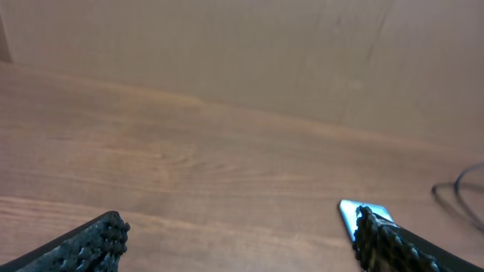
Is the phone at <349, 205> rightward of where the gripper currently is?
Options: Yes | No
Yes
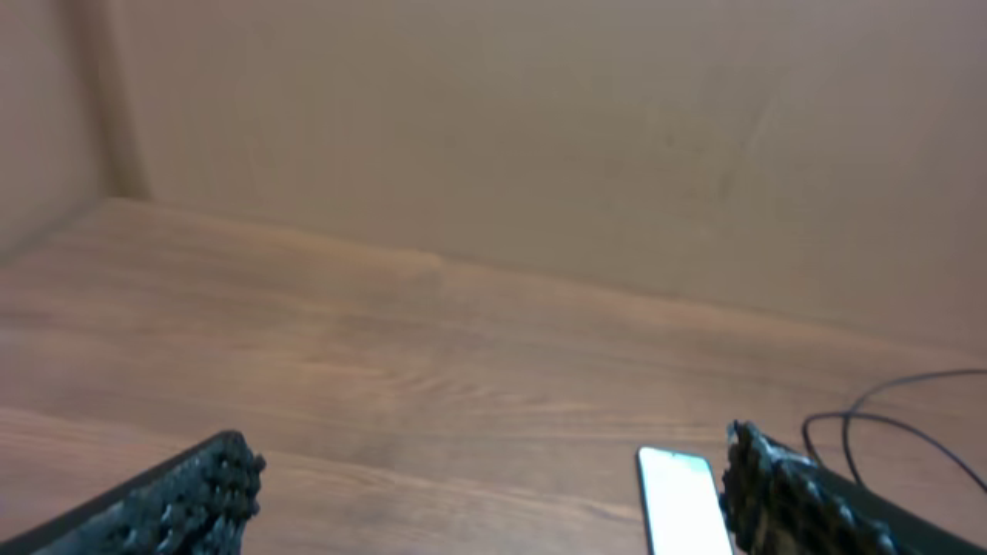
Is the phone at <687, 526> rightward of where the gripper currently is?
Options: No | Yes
Yes
